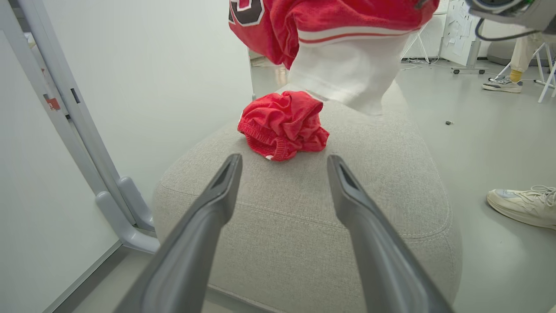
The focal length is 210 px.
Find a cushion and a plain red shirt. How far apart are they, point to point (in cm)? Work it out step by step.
Cushion: pixel (289, 188), depth ≈ 33.6 cm
Plain red shirt: pixel (282, 130), depth ≈ 36.7 cm
Offset in the image plane ≈ 9.5 cm
Depth offset = 36.7 − 33.6 = 3.1 cm
Straight-line distance = √(offset in the image plane² + depth offset²) = √(9.5² + 3.1²) = 10.0 cm
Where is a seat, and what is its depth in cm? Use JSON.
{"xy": [304, 226], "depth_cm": 30.2}
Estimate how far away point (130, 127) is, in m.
0.62
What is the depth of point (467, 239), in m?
0.61
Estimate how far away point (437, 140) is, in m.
1.16
